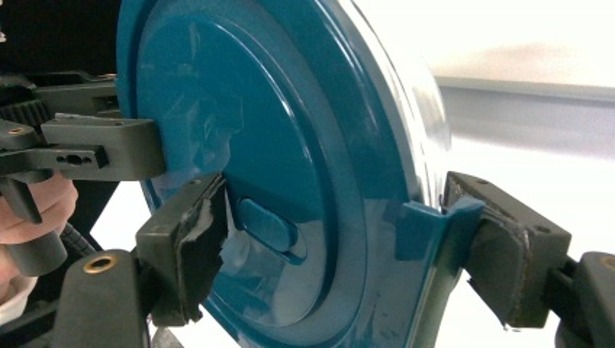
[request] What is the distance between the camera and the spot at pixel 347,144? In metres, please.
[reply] 0.065 m
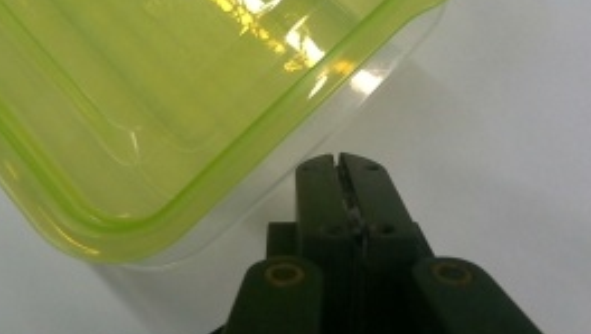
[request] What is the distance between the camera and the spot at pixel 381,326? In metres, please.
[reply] 0.077 m
